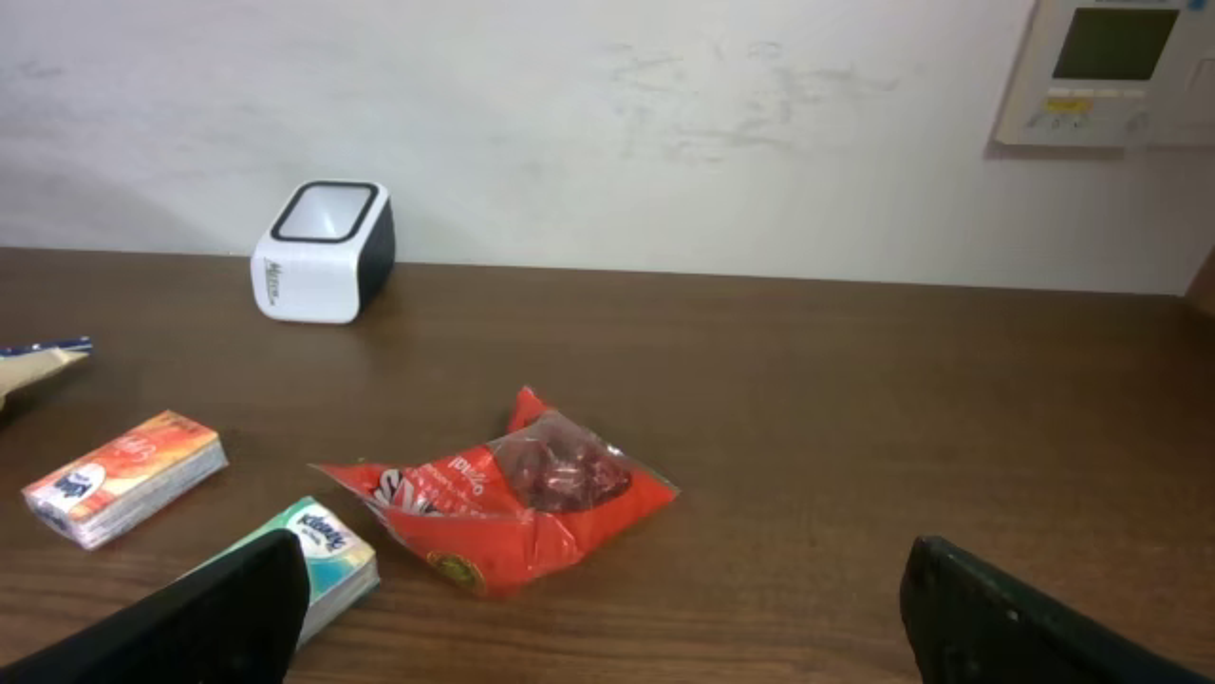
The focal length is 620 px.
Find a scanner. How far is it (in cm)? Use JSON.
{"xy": [325, 251], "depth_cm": 50.2}
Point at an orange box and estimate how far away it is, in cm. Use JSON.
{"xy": [124, 474], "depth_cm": 31.6}
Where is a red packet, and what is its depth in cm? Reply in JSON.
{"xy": [513, 496], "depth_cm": 30.6}
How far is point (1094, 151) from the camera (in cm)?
59.3
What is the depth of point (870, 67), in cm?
56.0
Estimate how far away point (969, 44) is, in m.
0.549
